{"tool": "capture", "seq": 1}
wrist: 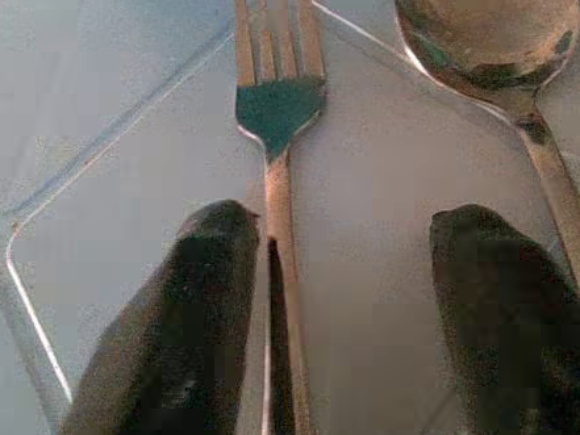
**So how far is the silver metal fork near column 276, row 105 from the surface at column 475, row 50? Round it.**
about 2 inches

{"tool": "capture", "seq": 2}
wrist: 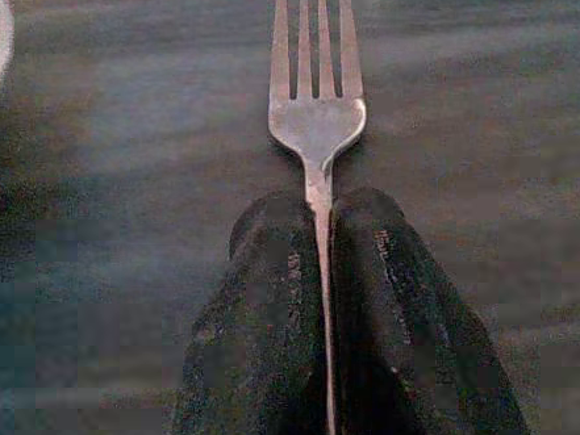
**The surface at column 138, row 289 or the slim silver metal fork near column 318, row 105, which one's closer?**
the surface at column 138, row 289

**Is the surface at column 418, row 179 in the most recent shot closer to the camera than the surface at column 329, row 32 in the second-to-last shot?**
yes

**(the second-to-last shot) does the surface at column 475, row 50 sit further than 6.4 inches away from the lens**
no

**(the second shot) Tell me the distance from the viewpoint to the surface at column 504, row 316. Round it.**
about 3 inches

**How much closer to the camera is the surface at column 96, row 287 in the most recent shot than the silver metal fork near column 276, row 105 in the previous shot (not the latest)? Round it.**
1 inch

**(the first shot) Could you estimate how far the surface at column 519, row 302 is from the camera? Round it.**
about 3 inches

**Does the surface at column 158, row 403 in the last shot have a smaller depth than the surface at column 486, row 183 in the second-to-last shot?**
yes

